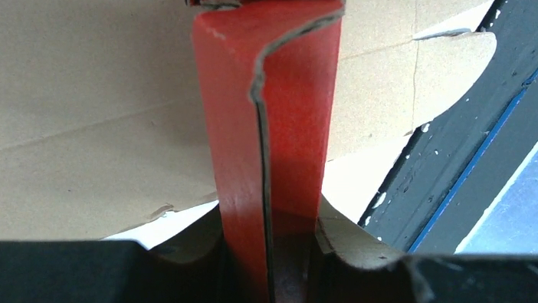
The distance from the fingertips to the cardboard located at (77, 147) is 8.9 cm.
